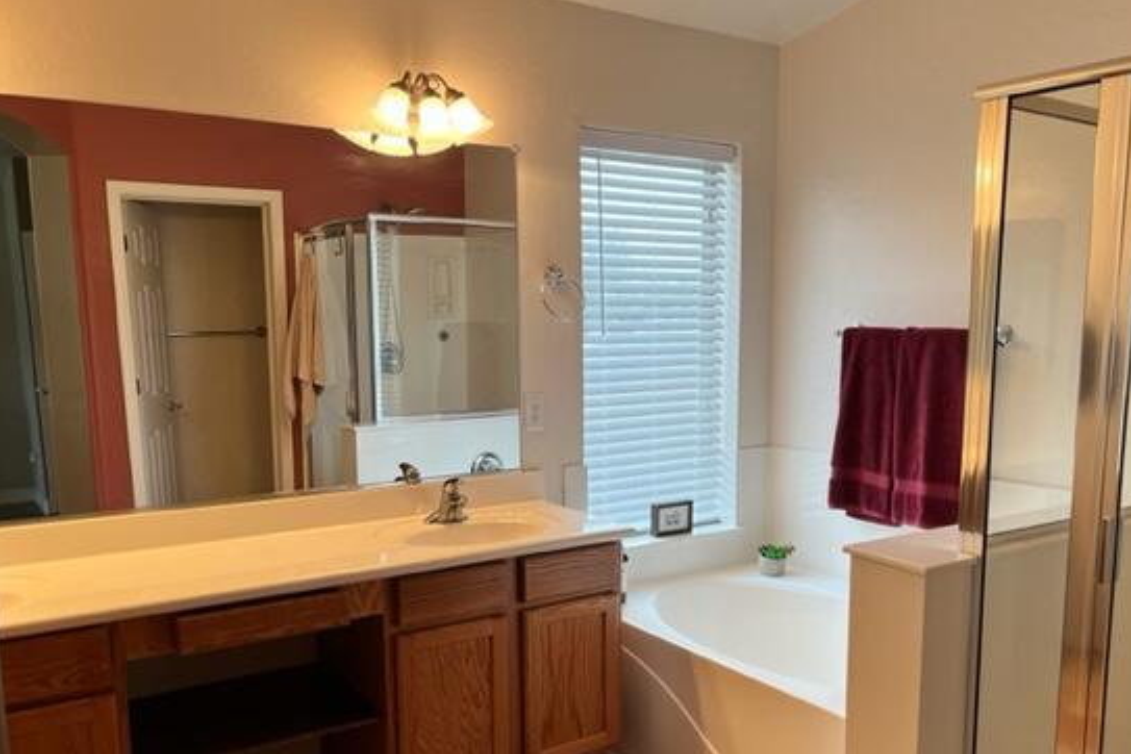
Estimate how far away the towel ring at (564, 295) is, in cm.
325.6
